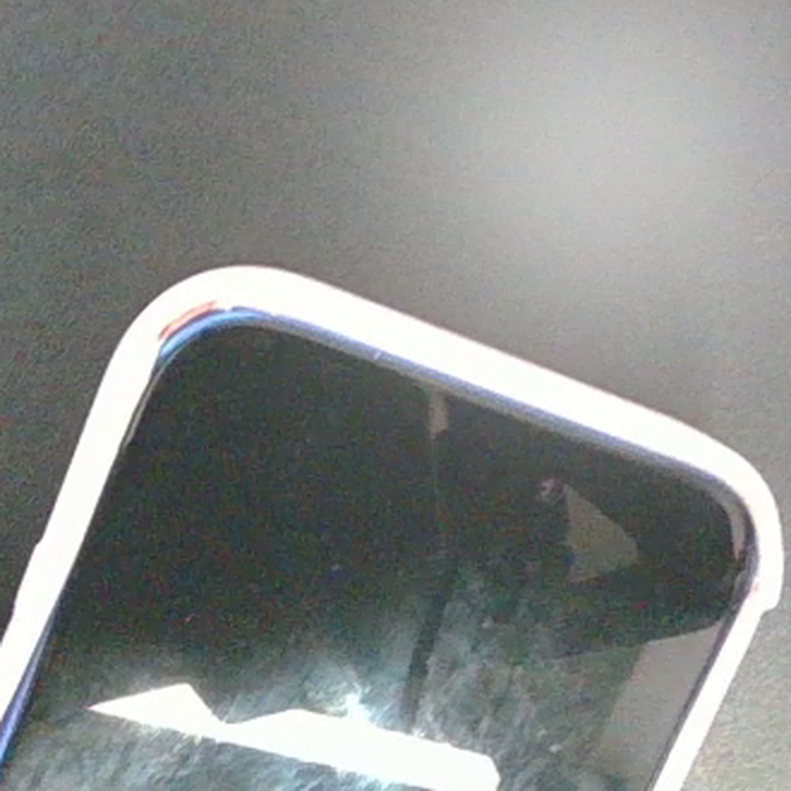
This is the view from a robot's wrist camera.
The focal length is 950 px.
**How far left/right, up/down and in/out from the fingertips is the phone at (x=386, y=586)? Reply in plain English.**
To get to the phone at (x=386, y=586): 0.1 inches to the right, 0.2 inches up and 0.2 inches forward.

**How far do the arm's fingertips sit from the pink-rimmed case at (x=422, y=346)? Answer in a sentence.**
Distance is 1.2 inches.

